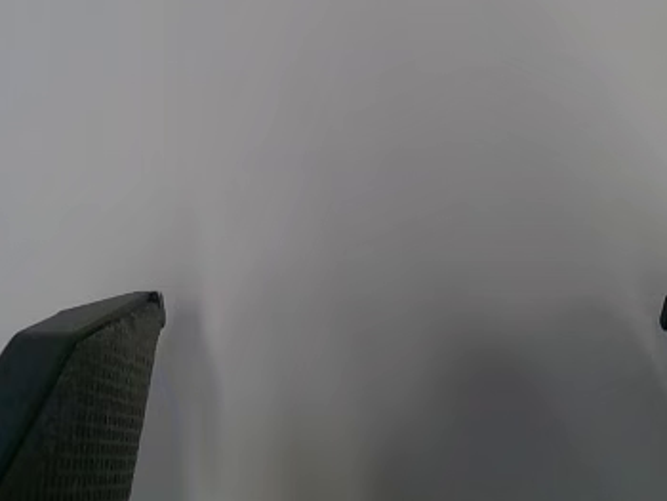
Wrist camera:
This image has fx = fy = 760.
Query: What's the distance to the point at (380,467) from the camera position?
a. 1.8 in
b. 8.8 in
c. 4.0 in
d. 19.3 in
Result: c. 4.0 in
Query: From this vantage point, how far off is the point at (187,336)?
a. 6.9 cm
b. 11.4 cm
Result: b. 11.4 cm
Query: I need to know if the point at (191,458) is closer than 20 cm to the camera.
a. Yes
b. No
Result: a. Yes
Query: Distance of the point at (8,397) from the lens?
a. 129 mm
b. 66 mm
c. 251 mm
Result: b. 66 mm
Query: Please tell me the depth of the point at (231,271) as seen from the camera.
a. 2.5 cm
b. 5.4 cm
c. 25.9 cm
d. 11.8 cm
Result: d. 11.8 cm
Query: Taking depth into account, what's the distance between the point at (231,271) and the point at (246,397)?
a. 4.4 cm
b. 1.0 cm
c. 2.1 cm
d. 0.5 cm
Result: c. 2.1 cm
